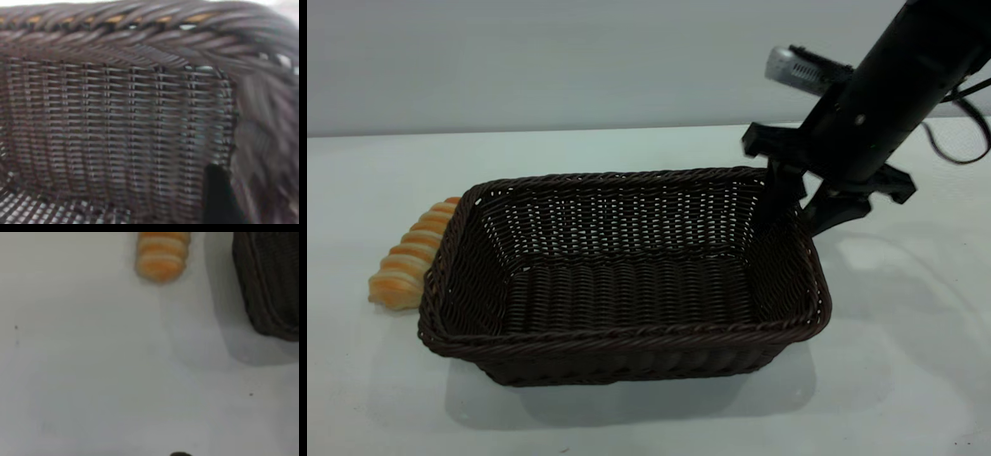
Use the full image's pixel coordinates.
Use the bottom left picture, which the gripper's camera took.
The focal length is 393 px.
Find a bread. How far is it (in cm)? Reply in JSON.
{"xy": [162, 255], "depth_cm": 47.2}
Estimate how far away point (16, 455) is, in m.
0.47
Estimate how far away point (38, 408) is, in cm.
47.6
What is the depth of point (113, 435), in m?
0.47
